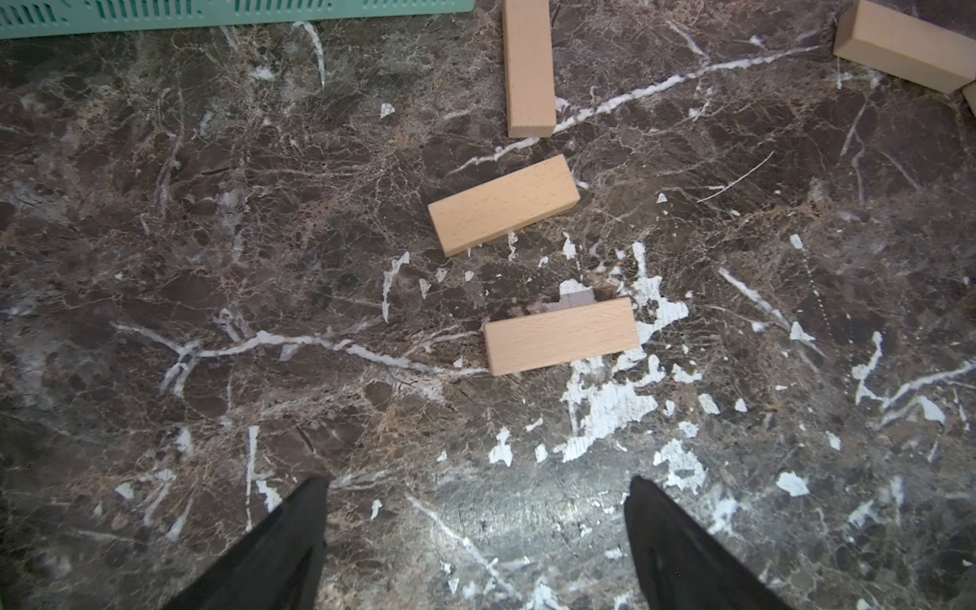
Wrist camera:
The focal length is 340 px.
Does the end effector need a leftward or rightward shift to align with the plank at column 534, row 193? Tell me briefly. Easy: right.
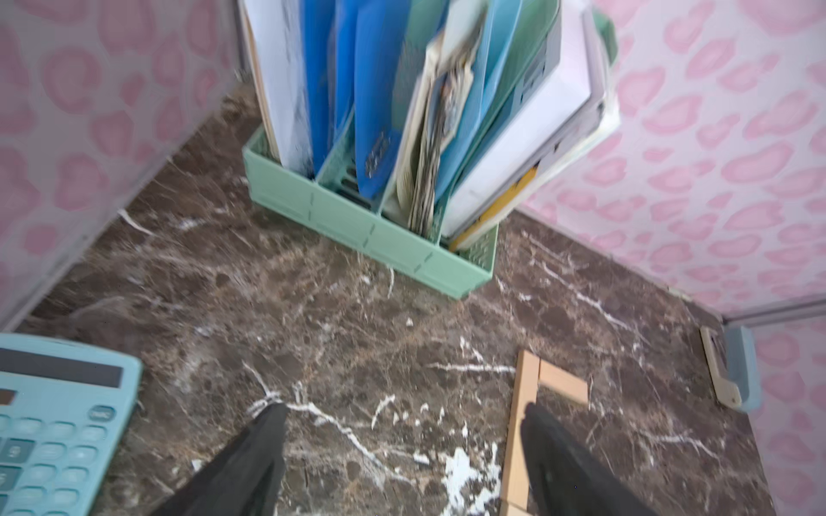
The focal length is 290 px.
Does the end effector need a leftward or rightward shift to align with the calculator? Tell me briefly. Easy: left.
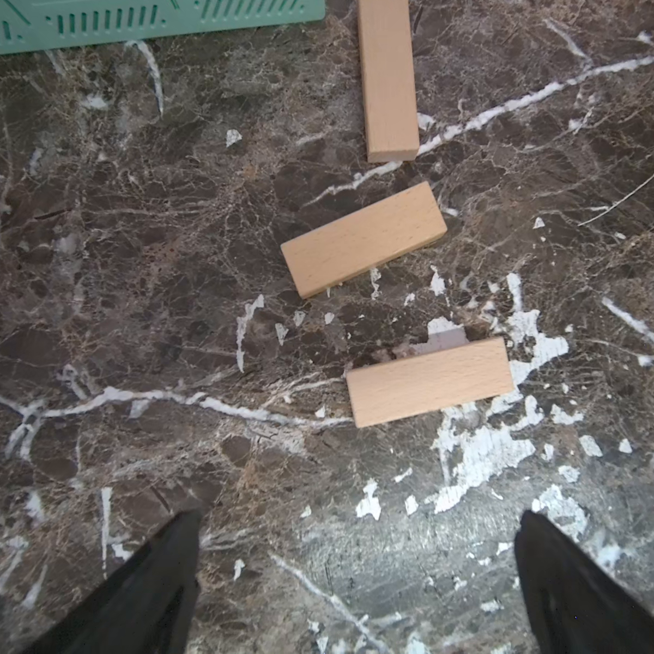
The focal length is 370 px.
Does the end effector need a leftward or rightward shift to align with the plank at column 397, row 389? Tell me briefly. Easy: right.
